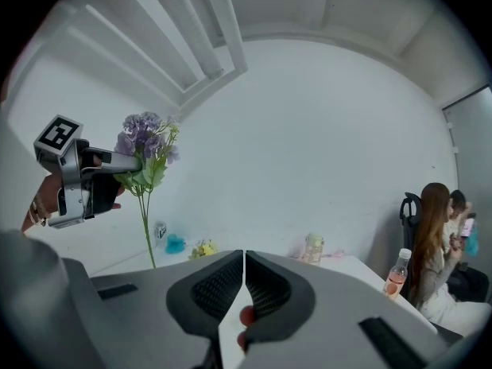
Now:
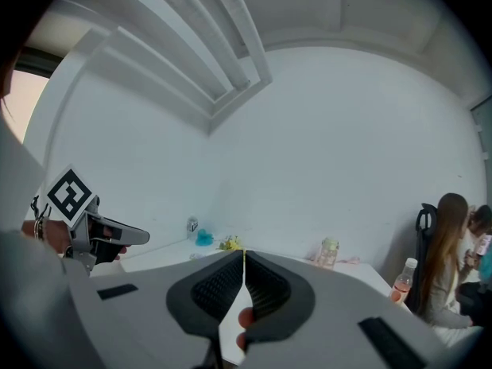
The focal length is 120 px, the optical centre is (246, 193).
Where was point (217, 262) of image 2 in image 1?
on the gripper
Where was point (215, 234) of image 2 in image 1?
[187, 238]
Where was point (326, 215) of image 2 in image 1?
[307, 210]
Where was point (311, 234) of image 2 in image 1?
[292, 231]
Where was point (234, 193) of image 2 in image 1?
[206, 191]
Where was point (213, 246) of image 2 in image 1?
[185, 253]
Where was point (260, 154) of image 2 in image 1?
[233, 146]
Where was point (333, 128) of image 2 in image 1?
[311, 118]
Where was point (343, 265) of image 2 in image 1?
[329, 259]
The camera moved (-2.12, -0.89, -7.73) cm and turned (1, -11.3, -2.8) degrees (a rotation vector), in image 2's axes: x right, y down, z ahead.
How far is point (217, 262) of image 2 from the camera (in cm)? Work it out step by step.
Match in image 1: it moves with the camera, so can't triangulate
Depth ≈ 8.3 cm
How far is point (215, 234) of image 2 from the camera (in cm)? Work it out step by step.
Match in image 1: (187, 238)
Lens distortion: too large to triangulate
Depth ≈ 86.9 cm
